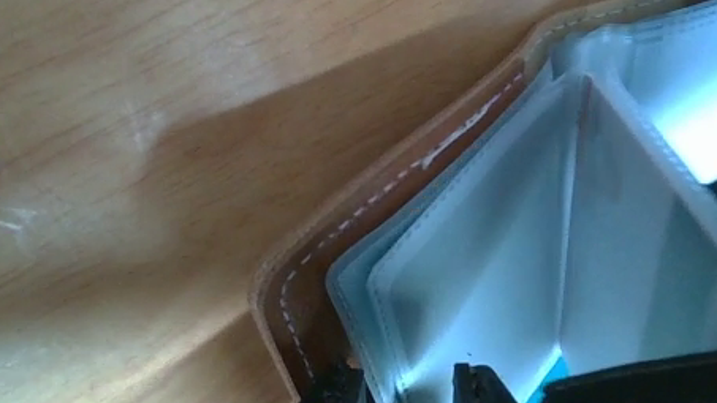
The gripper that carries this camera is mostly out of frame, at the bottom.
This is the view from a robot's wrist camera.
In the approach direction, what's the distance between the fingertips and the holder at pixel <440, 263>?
20 millimetres
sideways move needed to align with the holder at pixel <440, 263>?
5 millimetres right
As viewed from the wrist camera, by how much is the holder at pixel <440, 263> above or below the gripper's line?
12 millimetres up
